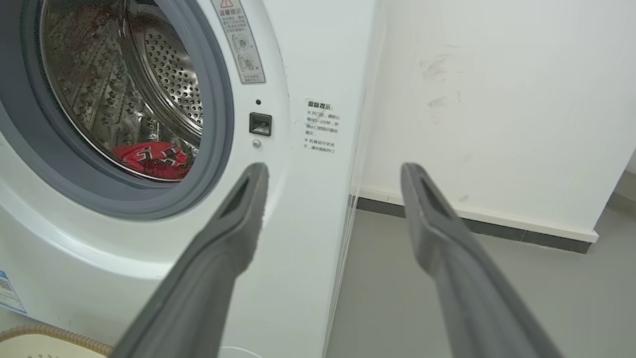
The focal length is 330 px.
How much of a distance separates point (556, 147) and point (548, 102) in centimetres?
12.8

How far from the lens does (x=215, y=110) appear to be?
33.7cm

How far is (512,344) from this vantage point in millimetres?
59

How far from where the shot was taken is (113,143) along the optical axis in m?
0.68

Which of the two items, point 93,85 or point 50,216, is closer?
point 50,216

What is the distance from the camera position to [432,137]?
2.966 feet

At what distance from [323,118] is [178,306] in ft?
0.80

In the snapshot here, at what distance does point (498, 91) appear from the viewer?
2.637 ft

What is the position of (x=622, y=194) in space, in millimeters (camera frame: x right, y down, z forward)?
(1122, 59, 1169)

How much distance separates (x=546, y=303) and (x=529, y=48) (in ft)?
1.99

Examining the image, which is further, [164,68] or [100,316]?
[164,68]

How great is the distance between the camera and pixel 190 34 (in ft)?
0.99

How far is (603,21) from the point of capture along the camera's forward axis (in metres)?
0.68

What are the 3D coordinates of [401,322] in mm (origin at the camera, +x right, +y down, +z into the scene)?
(177, 302, 722)

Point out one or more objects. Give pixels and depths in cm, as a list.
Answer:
- clothes [151,159]: 56.6 cm

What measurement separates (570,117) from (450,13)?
0.40 meters

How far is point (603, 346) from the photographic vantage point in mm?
694

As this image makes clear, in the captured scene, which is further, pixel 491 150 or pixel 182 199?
pixel 491 150
